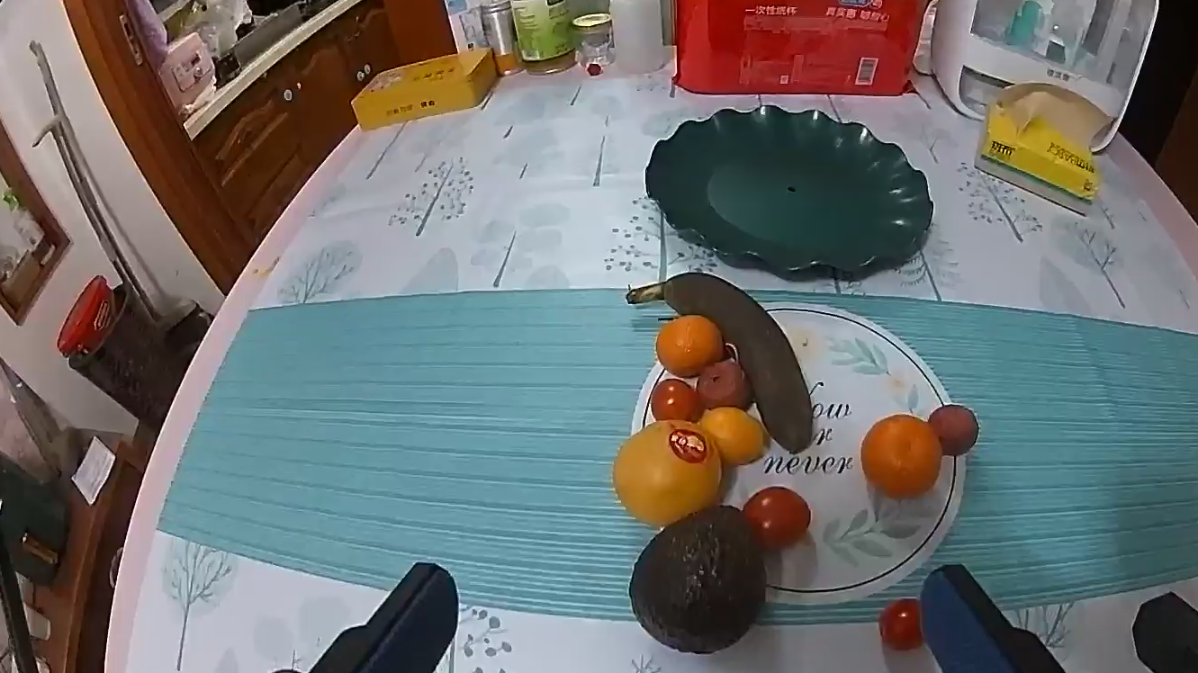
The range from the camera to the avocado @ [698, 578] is 22.4 centimeters.
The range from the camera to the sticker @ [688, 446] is 26.3 centimeters.
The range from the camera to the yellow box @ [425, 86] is 54.2 centimeters.
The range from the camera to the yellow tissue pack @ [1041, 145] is 42.1 centimeters.
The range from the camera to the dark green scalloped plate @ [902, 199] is 42.2 centimeters.
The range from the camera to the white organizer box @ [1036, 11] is 44.3 centimeters.
